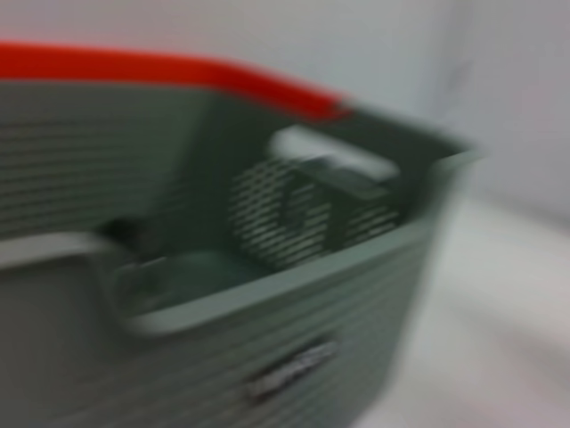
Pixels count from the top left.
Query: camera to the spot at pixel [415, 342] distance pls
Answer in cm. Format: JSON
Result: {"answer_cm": 45.3}
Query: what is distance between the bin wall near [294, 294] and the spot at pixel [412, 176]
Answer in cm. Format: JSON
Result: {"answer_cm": 21.6}
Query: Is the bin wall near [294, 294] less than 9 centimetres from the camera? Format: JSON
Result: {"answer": false}
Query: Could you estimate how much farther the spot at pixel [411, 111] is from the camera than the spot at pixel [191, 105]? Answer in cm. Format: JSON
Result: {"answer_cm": 32.0}
